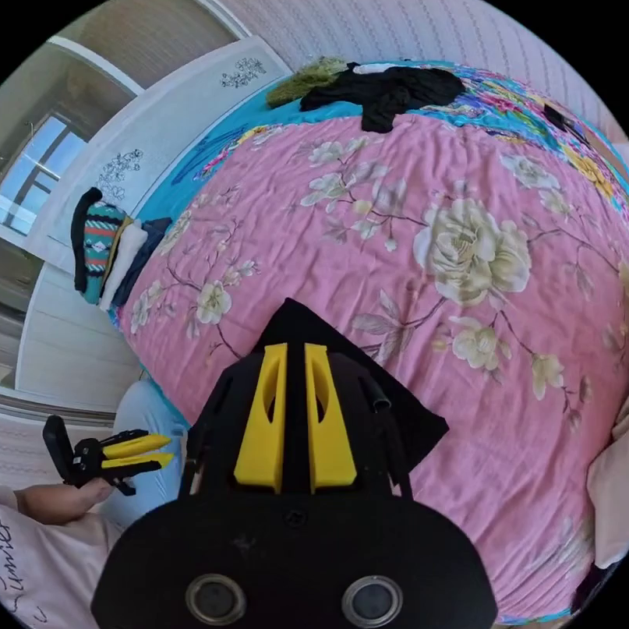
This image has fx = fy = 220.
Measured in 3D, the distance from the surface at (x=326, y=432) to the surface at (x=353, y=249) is 0.321 metres.
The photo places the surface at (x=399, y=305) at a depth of 0.284 metres.
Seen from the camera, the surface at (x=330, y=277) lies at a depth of 0.338 metres.
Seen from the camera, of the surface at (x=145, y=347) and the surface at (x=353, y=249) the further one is the surface at (x=145, y=347).
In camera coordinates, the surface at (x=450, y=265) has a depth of 0.281 metres.
